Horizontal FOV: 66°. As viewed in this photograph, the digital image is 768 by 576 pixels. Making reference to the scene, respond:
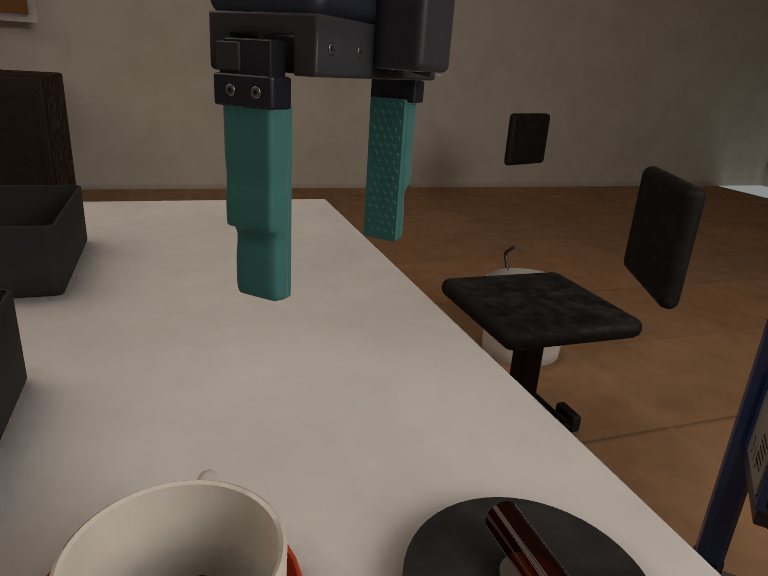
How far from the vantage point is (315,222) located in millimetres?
1383

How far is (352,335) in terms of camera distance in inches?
32.33

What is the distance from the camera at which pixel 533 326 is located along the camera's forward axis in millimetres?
1539

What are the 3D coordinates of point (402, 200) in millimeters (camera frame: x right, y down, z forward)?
(10, -48, 320)

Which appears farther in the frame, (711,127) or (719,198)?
(711,127)

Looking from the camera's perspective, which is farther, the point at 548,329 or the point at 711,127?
the point at 711,127

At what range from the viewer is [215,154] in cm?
502.3

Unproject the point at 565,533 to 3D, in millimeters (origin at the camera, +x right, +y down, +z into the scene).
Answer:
(144, 194, 465)

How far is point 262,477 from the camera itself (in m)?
0.532

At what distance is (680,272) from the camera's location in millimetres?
1650

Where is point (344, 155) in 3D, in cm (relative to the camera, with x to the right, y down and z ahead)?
(-36.2, -121.5, 538.7)

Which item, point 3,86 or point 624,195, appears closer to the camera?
point 3,86

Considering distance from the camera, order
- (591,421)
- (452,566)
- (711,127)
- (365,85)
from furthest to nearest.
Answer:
(711,127) > (365,85) > (591,421) > (452,566)

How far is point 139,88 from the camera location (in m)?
4.662

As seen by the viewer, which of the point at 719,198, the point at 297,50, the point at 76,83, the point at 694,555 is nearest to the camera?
the point at 297,50

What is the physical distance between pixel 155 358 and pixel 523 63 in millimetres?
5629

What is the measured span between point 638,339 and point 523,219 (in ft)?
7.271

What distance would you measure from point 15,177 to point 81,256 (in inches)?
132.93

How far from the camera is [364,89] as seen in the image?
17.168 ft

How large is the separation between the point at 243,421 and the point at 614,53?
634.9cm

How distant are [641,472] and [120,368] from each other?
1590mm

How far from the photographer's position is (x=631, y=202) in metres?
5.683

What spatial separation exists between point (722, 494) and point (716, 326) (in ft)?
6.643
